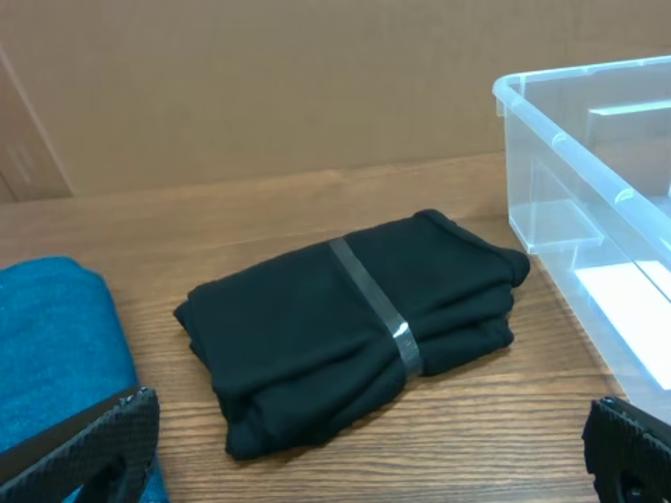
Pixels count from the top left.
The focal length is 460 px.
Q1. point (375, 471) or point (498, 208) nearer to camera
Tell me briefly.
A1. In the depth comparison of point (375, 471) and point (498, 208), the closer one is point (375, 471).

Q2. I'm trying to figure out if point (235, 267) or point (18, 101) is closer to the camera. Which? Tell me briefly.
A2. In the comparison between point (235, 267) and point (18, 101), the closer to the camera is point (235, 267).

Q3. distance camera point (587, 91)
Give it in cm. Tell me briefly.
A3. The camera is separated from point (587, 91) by 39.9 centimetres.

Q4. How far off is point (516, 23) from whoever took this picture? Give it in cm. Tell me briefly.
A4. Relative to the camera, point (516, 23) sits at a depth of 51.3 centimetres.

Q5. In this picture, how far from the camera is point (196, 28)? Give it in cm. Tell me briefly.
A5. From where the picture was taken, point (196, 28) is about 54.2 centimetres away.

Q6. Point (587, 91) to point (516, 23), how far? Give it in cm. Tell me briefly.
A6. Point (516, 23) lies at a distance from point (587, 91) of about 16.6 centimetres.

